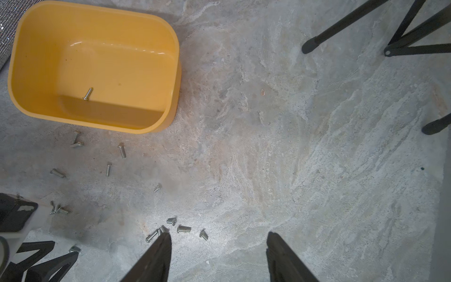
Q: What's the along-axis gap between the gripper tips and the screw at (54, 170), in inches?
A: around 7 in
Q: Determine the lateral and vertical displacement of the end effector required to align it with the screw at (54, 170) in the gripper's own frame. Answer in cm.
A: left: 31 cm, then down: 8 cm
